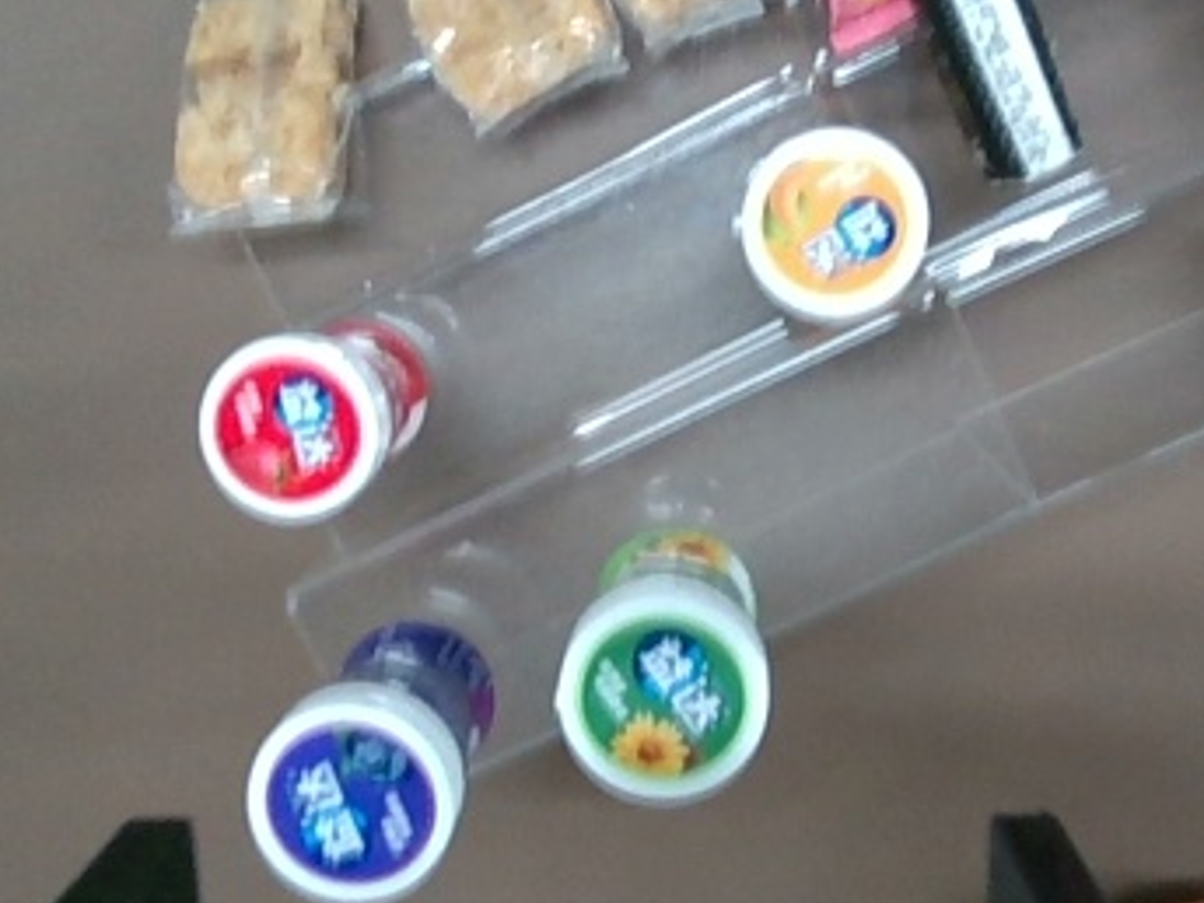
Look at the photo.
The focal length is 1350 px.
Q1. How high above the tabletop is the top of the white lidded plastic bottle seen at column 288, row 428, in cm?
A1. Approximately 17 centimeters

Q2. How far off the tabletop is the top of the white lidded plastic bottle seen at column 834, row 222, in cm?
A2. Approximately 17 centimeters

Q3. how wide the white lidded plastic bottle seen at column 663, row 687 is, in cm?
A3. Approximately 5 centimeters

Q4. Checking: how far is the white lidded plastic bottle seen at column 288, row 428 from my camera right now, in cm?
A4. Approximately 41 centimeters

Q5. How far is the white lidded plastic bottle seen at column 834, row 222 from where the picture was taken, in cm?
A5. Approximately 40 centimeters

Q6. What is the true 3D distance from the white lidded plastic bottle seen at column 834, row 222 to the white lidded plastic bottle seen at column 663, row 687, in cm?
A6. Approximately 14 centimeters

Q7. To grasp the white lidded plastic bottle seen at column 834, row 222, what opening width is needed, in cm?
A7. Approximately 6 centimeters

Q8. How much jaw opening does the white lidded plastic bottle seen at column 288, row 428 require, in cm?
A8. Approximately 6 centimeters

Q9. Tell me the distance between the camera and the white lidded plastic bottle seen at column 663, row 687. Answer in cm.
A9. Approximately 35 centimeters

